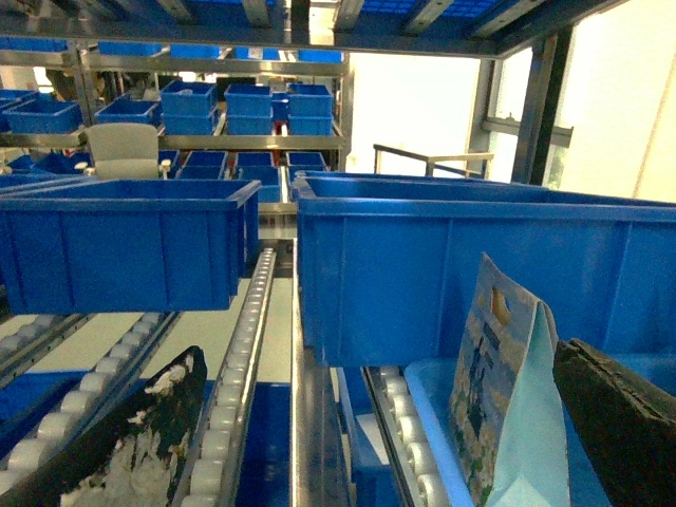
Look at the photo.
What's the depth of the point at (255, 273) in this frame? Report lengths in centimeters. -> About 86.5cm from the camera.
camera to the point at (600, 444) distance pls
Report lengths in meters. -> Estimated at 0.086m.
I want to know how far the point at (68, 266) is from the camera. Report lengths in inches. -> Estimated at 23.4in.
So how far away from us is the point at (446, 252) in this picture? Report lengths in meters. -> The camera is 0.402m from the point at (446, 252).
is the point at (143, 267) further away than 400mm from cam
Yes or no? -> yes
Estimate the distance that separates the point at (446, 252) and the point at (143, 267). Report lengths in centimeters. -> roughly 44.0cm
